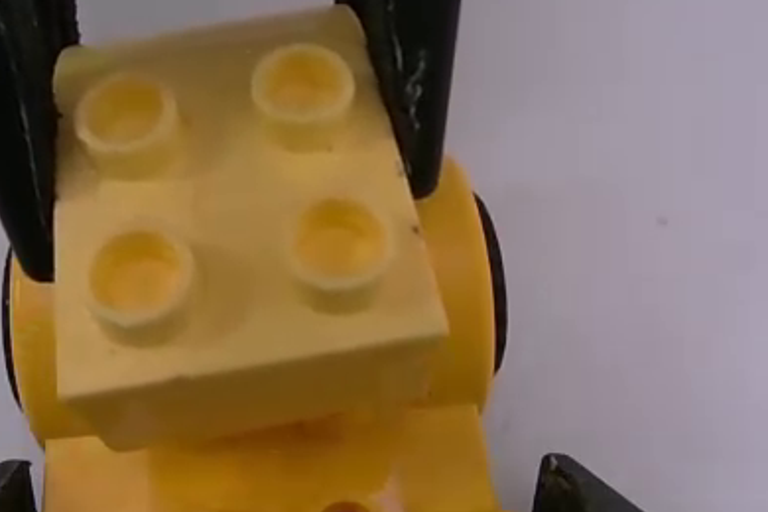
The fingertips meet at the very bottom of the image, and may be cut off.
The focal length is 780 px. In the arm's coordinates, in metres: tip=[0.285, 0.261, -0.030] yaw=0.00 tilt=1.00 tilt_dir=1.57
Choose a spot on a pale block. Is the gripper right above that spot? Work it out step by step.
Pale block: pixel (243, 213)
Going straight down, the gripper lands at: (289, 503)
Offset right in the picture: about -0.004 m
Offset up in the picture: about 0.019 m
Picture right, in the arm's axes = (cos(yaw), sin(yaw)) = (cos(0.00), sin(0.00)) = (1.000, 0.000)
Picture up, in the arm's axes = (-sin(yaw), cos(yaw)) = (0.000, 1.000)
Move = offset right * picture right + offset up * picture up = -0.004 * (1.000, 0.000) + 0.019 * (0.000, 1.000) = (-0.004, 0.019) m
Target = tip + move = (0.285, 0.261) + (-0.004, 0.019) = (0.281, 0.280) m
Distance to move = sqrt((-0.004)^2 + 0.019^2) = 0.019 m
Lined up (within 0.02 m)? 0.019 < 0.02, so yes
